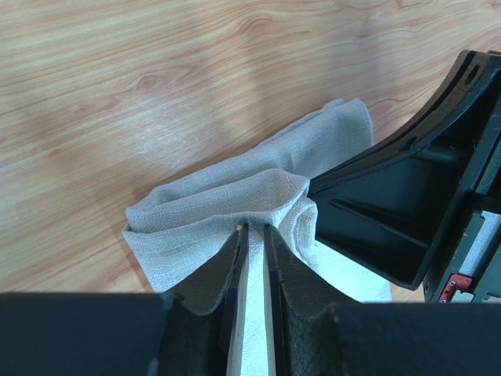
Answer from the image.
[request] How far is the napkin at pixel column 233, row 204 displaced sideways from the gripper fingers (inches)?
[reply] Left: 0.4 inches
[request] how far ahead of the gripper tips is the napkin at pixel column 233, row 204 along its axis
Answer in inches.
[reply] 0.7 inches
